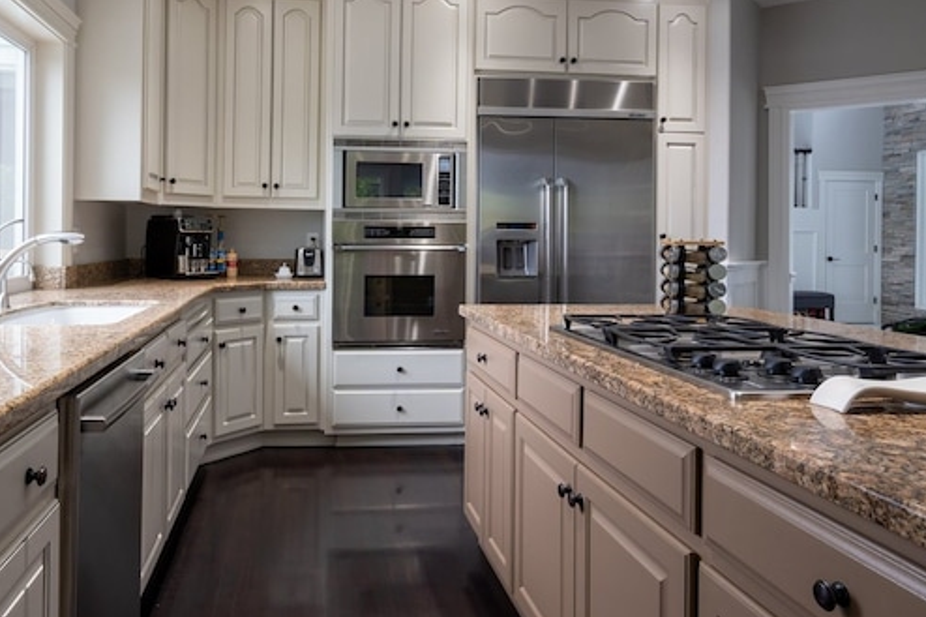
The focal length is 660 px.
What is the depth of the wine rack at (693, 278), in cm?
199.3
